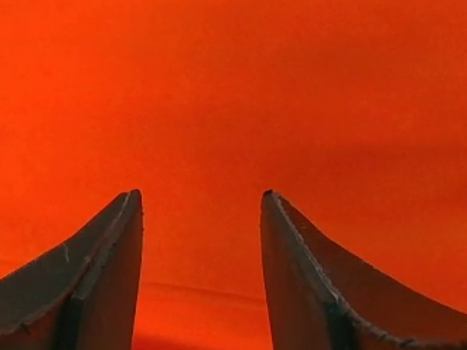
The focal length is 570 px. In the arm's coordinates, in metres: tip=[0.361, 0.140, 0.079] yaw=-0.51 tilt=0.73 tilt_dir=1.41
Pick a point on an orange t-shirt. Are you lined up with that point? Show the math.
Orange t-shirt: pixel (456, 114)
Where the gripper would land if lowered straight down: (252, 154)
Gap right in the picture ≈ 0.069 m
Gap up in the picture ≈ 0.019 m
Picture right, in the arm's axes = (cos(yaw), sin(yaw)) = (cos(-0.51), sin(-0.51)) = (0.873, -0.488)
Picture up, in the arm's axes = (-sin(yaw), cos(yaw)) = (0.488, 0.873)
Move = gap right · picture right + gap up · picture up = 0.069 · (0.873, -0.488) + 0.019 · (0.488, 0.873) = (0.070, -0.017) m
New position = tip + move = (0.361, 0.140) + (0.070, -0.017) = (0.431, 0.123) m
Distance to move = √(0.070² + (-0.017)²) = 0.072 m
Lined up (within 0.02 m)? 0.072 ≥ 0.02, so no
